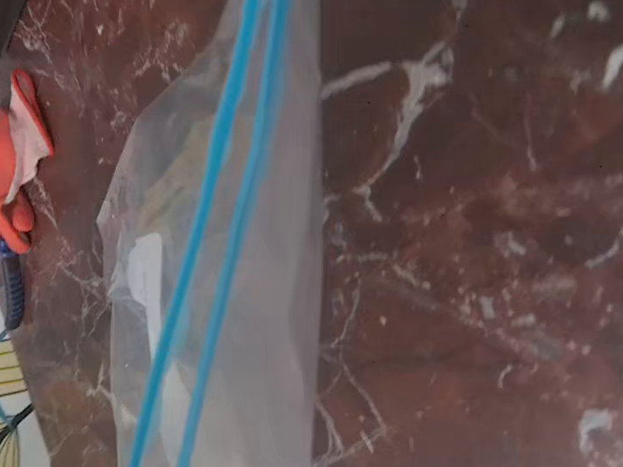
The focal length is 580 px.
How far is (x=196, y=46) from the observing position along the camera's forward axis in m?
0.29

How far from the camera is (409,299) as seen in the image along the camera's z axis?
0.25m

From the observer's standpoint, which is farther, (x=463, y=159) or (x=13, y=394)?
(x=13, y=394)

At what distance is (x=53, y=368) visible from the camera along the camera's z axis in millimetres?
534

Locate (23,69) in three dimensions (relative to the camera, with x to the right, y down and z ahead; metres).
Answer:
(-0.230, -0.124, 0.427)

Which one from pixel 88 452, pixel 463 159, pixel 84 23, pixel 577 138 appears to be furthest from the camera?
pixel 88 452

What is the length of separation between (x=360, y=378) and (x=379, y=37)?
0.445 feet

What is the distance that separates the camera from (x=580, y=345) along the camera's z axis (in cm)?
21.2

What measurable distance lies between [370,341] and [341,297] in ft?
0.07

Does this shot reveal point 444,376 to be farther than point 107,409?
No

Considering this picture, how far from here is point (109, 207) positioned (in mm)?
384

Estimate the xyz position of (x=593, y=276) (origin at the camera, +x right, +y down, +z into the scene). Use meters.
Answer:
(0.080, 0.012, 0.204)

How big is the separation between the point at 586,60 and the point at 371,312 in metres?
0.12

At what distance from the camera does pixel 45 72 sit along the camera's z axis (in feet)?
1.33

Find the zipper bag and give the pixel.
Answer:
[246, 351]

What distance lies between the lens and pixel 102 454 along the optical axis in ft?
1.62

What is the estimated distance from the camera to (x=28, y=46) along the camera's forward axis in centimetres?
41.3

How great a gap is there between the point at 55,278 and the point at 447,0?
39.5 cm
